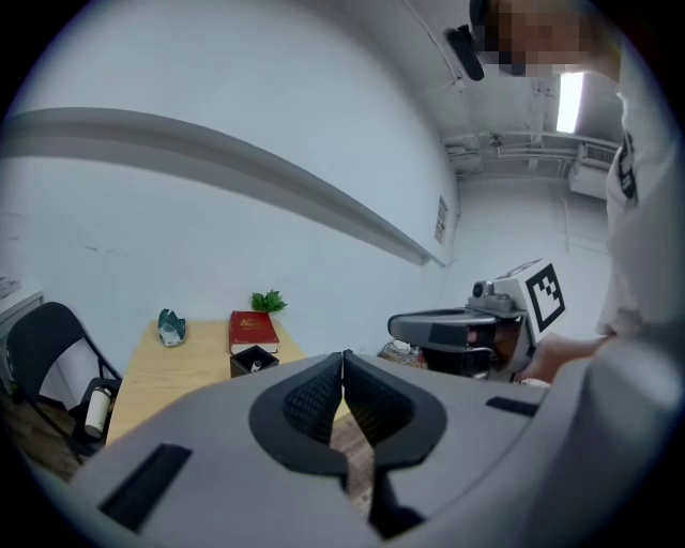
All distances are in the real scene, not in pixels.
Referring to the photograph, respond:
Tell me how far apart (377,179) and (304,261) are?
2.282ft

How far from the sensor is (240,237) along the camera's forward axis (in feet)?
2.159

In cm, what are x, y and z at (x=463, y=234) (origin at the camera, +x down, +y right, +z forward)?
(-62.2, 192.6, 218.6)

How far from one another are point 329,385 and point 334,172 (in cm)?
86.0

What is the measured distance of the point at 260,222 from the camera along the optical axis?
0.704 meters

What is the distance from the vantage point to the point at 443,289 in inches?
90.47

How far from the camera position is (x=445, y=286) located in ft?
7.473

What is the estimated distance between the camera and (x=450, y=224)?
2110 mm

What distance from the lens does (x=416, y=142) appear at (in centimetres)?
120.6

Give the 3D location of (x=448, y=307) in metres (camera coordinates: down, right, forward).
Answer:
(0.518, 1.621, 2.186)

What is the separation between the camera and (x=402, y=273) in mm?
1711

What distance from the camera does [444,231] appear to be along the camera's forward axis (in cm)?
200.3

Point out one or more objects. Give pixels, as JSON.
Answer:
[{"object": "marker", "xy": [255, 365]}]

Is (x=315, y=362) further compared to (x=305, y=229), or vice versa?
(x=305, y=229)

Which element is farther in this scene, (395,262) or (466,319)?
(395,262)

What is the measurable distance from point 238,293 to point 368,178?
0.964 m

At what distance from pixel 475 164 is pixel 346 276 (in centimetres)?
273.5

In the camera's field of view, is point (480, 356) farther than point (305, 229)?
No
